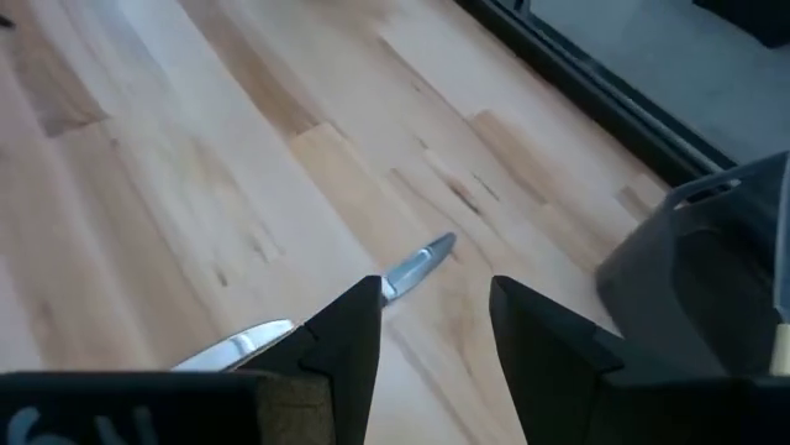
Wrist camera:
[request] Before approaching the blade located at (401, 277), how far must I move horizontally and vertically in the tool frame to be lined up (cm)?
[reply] left: 1.2 centimeters, down: 6.4 centimeters
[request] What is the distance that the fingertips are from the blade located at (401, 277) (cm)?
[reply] 14.3 centimeters
